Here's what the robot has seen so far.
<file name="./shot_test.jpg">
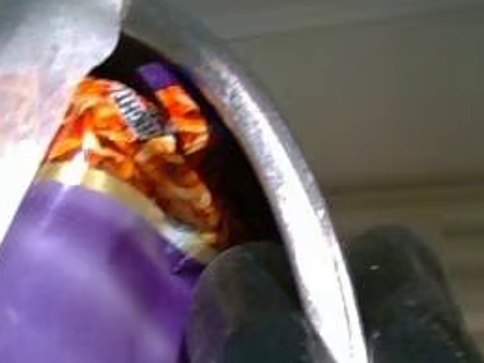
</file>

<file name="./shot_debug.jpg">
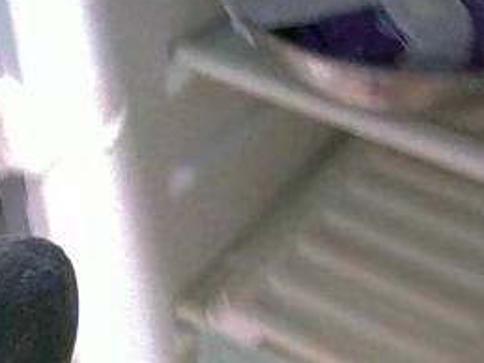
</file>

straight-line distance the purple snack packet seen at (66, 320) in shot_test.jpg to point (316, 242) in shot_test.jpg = 3.5 centimeters
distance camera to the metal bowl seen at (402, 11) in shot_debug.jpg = 32.1 centimeters
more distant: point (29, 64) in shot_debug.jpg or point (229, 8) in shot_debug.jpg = Point (229, 8) in shot_debug.jpg
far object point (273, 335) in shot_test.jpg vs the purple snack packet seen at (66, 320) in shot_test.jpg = The purple snack packet seen at (66, 320) in shot_test.jpg
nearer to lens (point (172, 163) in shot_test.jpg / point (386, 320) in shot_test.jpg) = Point (386, 320) in shot_test.jpg
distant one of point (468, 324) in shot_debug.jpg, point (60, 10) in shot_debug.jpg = Point (468, 324) in shot_debug.jpg
